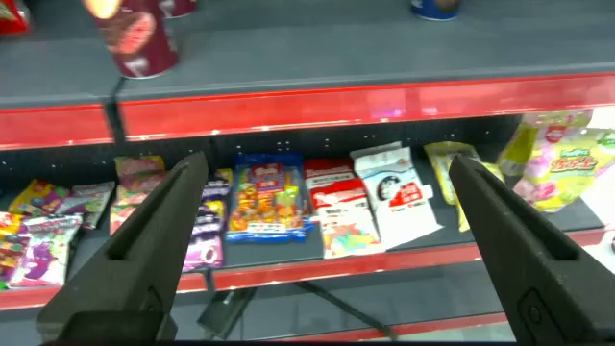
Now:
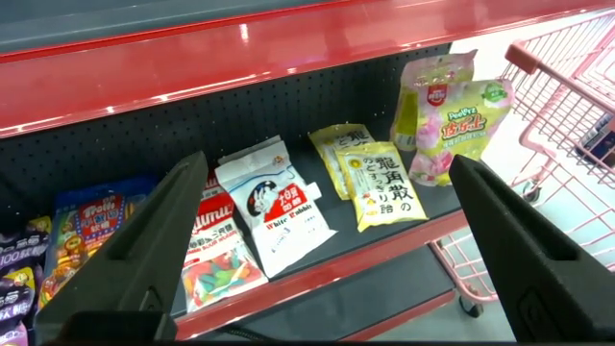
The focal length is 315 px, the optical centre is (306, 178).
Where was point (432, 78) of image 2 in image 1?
[551, 118]
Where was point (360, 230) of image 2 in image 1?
[461, 230]
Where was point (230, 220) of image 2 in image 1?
[364, 199]
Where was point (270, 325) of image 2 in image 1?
[351, 296]
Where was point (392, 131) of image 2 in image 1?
[500, 155]
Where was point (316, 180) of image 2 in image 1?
[430, 183]
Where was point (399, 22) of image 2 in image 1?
[566, 93]
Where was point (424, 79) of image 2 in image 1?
[543, 118]
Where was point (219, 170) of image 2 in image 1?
[356, 160]
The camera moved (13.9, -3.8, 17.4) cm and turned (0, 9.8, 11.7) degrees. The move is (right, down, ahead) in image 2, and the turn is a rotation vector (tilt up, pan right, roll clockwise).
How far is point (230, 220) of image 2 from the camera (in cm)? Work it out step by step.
Same point in image 1: (364, 199)
Lens distortion: small
Corrected for the turn = (364, 199) rotated by (0, -9.8, -11.7) degrees = (313, 192)
Parallax in x = 313 - 230 = 83 px
Pixels from centre = 313 - 306 = 7 px
Depth = (focal length · move right - pixels from centre · move ahead) / parallax = (315 · 13.9 - 7 · 17.4) / 83 = (4378.5 - 121.8) / 83 = 4256.7 / 83 = 51.3 cm
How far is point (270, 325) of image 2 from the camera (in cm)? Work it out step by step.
Same point in image 1: (351, 296)
Lens distortion: small
Corrected for the turn = (351, 296) rotated by (0, -9.8, -11.7) degrees = (320, 288)
Parallax in x = 320 - 270 = 50 px
Pixels from centre = 320 - 306 = 14 px
Depth = (focal length · move right - pixels from centre · move ahead) / parallax = (315 · 13.9 - 14 · 17.4) / 50 = (4378.5 - 243.6) / 50 = 4134.9 / 50 = 82.7 cm
